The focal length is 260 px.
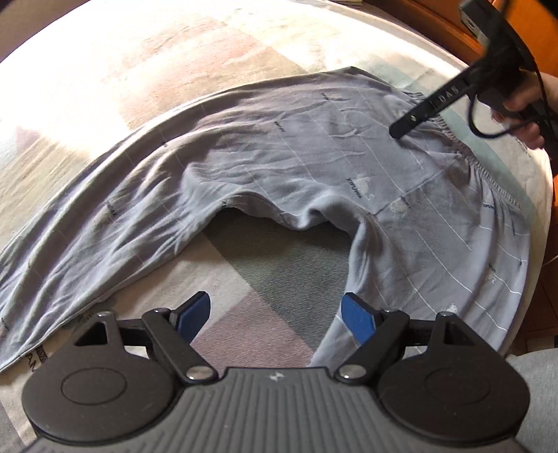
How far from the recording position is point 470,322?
0.205 m

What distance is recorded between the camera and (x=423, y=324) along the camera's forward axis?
0.295 feet

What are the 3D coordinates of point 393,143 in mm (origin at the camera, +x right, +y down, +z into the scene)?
(135, -106, 265)

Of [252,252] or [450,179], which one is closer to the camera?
[252,252]

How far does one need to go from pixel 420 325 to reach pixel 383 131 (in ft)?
0.822

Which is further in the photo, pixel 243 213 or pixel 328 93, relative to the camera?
pixel 328 93

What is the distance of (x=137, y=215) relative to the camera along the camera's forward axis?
0.705 ft

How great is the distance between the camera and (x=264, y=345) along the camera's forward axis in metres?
0.190

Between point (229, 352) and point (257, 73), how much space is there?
32.3 cm

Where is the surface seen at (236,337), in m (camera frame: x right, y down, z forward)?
(-0.031, 0.080, 0.190)

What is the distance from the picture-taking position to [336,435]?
0.038 metres

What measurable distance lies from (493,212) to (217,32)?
502 mm

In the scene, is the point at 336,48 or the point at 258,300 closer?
the point at 258,300

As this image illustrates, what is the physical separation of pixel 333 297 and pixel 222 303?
0.295ft

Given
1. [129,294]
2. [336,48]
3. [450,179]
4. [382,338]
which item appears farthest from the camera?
[336,48]

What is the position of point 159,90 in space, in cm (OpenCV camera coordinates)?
(-15.1, -18.7, 27.3)

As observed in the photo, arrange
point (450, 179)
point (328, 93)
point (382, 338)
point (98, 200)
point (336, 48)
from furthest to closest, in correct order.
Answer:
point (336, 48), point (328, 93), point (450, 179), point (98, 200), point (382, 338)

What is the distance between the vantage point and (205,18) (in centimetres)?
35.6

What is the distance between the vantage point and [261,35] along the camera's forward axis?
33.7cm

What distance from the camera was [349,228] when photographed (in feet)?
0.702

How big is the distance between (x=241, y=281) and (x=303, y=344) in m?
0.071

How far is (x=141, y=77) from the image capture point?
0.281 metres

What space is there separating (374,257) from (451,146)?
209mm
